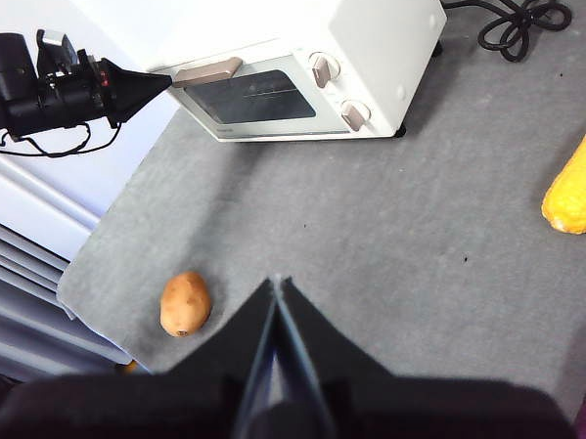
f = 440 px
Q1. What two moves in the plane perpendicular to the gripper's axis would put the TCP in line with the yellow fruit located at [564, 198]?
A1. 23.6 centimetres to the right, 5.7 centimetres down

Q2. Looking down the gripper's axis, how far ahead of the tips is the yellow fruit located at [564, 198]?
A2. 22.7 centimetres

